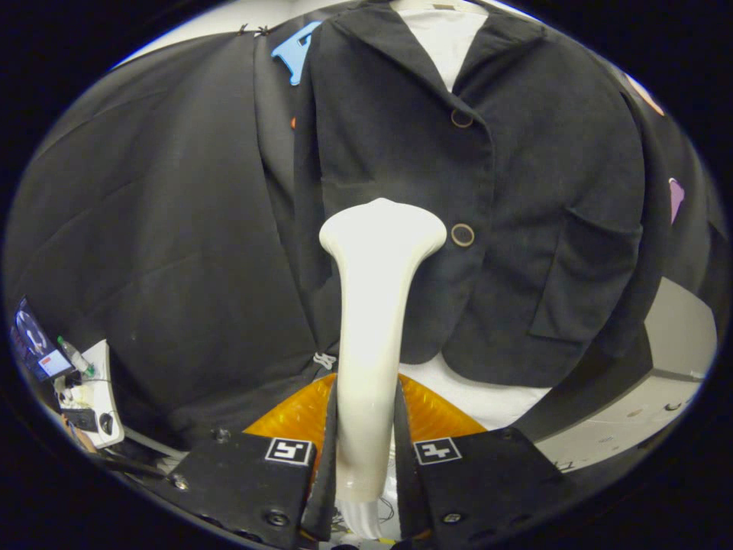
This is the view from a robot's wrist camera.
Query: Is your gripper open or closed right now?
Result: Your gripper is closed around the cream-white handheld object, with its fingers kept apart by it.
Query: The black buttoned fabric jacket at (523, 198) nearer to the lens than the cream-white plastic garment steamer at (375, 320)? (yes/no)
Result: No
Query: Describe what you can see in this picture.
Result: Your gripper is holding a cream-white handheld object that looks like a garment steamer in front of a dark buttoned jacket over a white garment, with black cloth hanging behind and a small cluttered white table off to the left.
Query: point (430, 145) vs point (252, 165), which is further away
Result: Point (252, 165), it's more distant.
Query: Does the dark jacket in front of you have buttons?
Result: Yes, the jacket has round buttons down its front.
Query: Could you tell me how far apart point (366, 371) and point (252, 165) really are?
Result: The distance is about 0.905 m.
